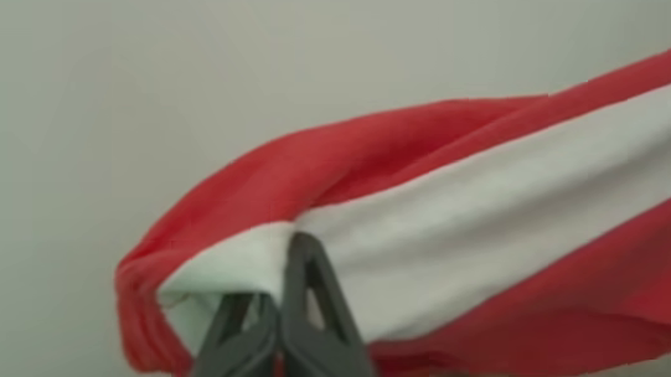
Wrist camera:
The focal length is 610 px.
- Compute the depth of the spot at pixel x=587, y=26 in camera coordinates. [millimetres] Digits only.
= 597
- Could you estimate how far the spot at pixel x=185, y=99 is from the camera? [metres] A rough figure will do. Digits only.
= 0.37
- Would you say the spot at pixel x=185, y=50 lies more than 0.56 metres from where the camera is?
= no
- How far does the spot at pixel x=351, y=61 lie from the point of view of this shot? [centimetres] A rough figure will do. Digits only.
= 44
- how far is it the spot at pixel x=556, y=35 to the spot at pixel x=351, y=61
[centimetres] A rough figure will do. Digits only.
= 23
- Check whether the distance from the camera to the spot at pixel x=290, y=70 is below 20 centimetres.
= no
